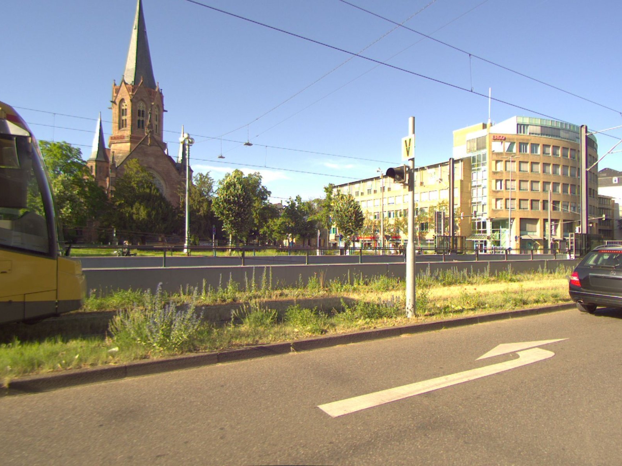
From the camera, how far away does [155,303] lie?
24.8ft

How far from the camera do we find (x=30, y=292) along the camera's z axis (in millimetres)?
4809

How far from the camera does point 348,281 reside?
11741 mm

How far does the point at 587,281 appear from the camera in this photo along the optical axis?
26.0ft

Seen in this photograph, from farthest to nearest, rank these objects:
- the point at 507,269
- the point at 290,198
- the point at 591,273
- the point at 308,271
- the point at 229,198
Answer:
the point at 290,198 > the point at 229,198 > the point at 507,269 > the point at 308,271 > the point at 591,273

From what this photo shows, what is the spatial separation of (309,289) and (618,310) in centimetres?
681

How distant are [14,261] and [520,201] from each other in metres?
84.1

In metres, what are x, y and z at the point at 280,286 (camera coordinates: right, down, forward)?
(-0.84, 1.38, 10.28)

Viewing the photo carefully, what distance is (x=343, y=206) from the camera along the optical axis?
43218 mm

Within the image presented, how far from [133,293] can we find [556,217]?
3500 inches

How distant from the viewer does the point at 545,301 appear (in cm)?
880

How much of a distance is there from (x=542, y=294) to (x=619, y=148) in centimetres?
1413

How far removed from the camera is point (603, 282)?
25.3 ft

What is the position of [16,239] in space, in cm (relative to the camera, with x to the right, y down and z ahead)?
(-482, 10, 604)

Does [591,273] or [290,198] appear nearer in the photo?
[591,273]

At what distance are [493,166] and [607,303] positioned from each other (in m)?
74.8

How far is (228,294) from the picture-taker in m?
8.53

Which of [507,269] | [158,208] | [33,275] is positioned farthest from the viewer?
[158,208]

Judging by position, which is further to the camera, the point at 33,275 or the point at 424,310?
the point at 424,310

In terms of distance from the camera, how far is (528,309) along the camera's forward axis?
820cm

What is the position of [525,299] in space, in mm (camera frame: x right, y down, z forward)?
(4876, 1465, 8998)

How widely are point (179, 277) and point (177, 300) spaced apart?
4.18ft

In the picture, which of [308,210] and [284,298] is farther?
[308,210]
